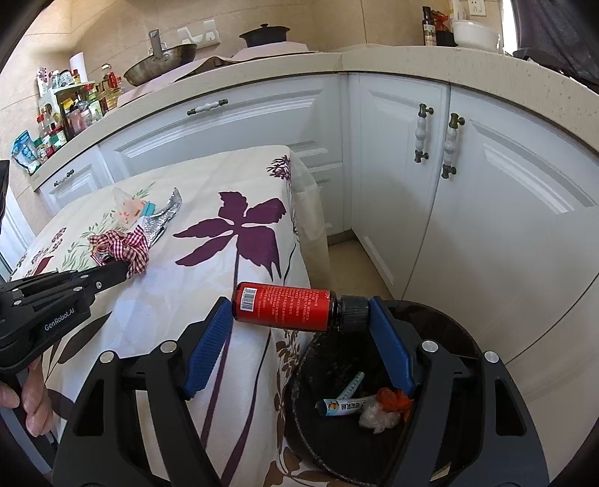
[INFO] closer: the spot at pixel (x=179, y=232) or the small tube at (x=340, y=404): The spot at pixel (x=179, y=232)
[INFO] closer: the spot at pixel (x=339, y=196) or the ribbon at (x=123, y=243): The ribbon at (x=123, y=243)
[INFO] closer: the black bin at (x=467, y=344) or the red bottle at (x=284, y=307): The red bottle
[INFO] closer: the spot at pixel (x=466, y=88) or the spot at pixel (x=339, y=185): The spot at pixel (x=466, y=88)
